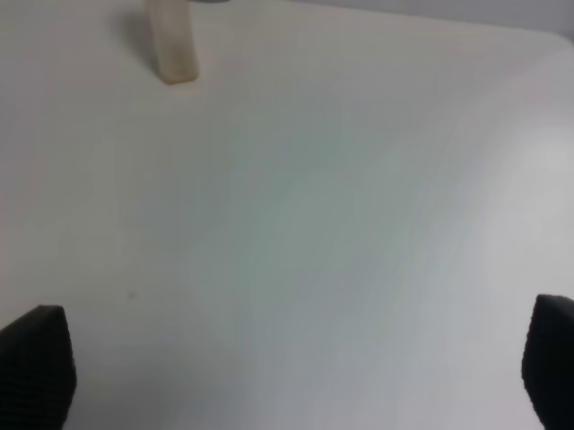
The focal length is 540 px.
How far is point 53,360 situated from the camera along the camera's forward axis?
0.11m

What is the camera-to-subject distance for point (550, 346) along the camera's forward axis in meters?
0.11

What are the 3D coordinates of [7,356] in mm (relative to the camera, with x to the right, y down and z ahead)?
(-46, 23, 91)

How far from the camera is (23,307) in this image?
0.34 meters

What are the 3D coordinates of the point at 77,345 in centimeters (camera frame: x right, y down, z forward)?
(-12.7, 7.8, 33.1)

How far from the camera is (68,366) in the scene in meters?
0.12

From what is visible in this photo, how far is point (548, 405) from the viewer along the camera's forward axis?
115 millimetres

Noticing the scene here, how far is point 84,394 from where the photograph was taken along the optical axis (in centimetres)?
31.4

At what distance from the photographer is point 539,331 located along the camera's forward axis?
11.8 centimetres

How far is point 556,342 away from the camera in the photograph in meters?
0.11

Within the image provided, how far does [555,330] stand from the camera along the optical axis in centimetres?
11.2
